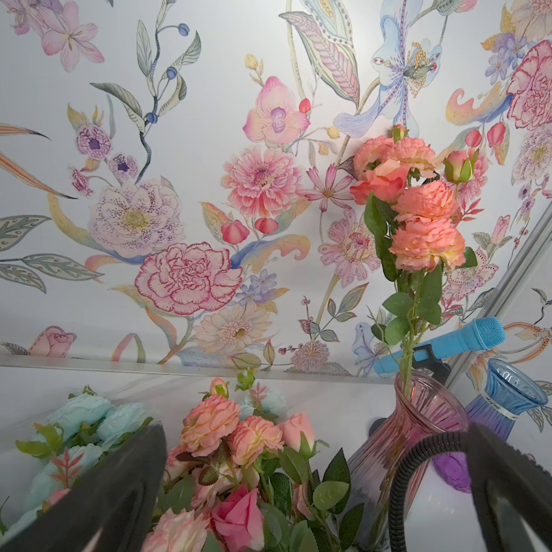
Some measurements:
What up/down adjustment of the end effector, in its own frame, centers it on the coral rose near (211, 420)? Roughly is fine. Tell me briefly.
Shift 8 inches down.
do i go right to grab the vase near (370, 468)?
Yes.
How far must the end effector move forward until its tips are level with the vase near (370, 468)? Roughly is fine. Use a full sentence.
The forward offset of the vase near (370, 468) from the gripper's fingertips along the gripper's pointing direction is 7 inches.
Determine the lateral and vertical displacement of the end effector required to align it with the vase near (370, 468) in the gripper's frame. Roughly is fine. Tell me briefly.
It's 3 inches right and 12 inches down.
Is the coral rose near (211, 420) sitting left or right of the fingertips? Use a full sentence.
Horizontally, the coral rose near (211, 420) is offset from the gripper to the left.
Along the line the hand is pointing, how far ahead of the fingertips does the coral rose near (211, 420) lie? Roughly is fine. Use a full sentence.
In the gripper's forward direction, the gap from the tips to the coral rose near (211, 420) measures 7 inches.
